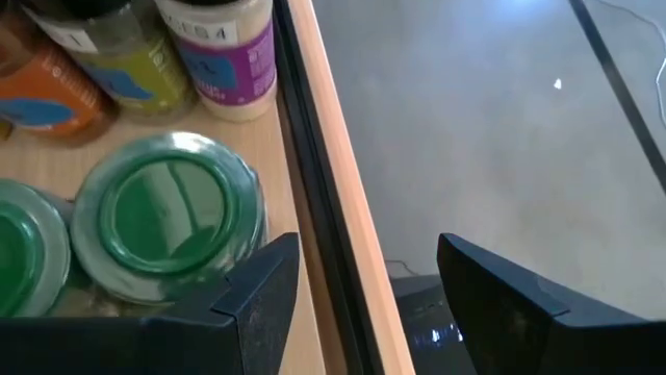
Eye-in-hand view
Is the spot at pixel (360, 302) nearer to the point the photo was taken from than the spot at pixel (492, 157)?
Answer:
Yes
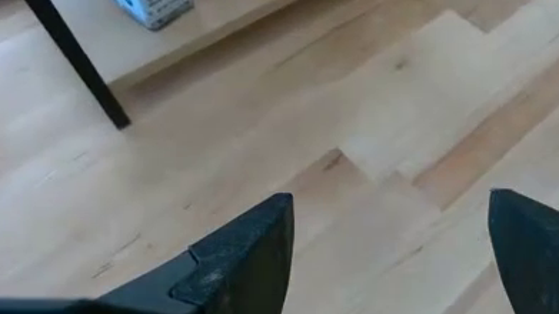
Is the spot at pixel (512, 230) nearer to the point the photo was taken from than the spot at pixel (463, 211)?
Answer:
Yes
